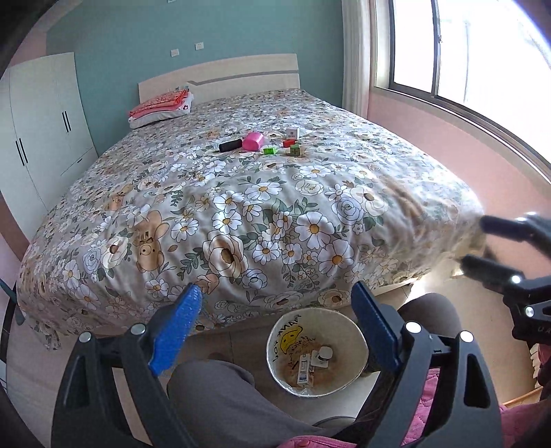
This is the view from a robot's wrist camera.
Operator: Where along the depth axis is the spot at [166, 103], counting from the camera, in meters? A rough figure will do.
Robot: 1.48 m
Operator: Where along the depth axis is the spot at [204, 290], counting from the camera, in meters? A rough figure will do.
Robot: 0.39 m
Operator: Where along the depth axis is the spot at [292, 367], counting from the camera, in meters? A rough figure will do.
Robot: 0.62 m
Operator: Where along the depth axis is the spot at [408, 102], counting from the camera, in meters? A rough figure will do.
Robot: 1.26 m
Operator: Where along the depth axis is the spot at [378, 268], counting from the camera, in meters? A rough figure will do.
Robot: 0.51 m
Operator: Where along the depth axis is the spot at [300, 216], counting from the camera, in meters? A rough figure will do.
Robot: 0.41 m
